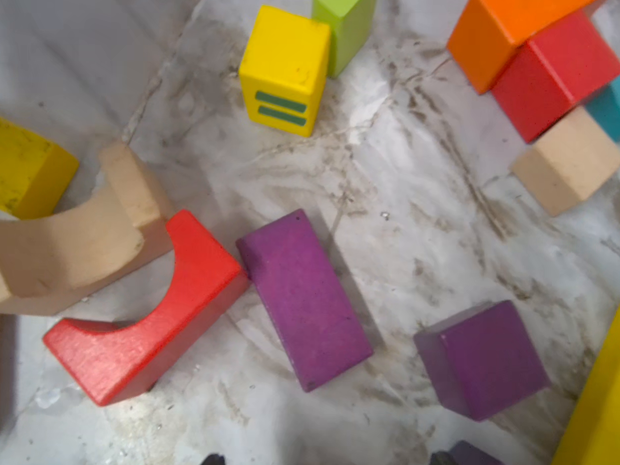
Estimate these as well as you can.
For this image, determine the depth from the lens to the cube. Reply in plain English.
0.111 m, roughly.
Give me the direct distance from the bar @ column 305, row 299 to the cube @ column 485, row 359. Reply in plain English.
~0.064 m
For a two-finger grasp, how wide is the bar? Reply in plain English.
Maybe 0.029 m.
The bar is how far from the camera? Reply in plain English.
0.125 m from the camera.
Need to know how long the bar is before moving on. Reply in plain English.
It comes to about 0.058 m.
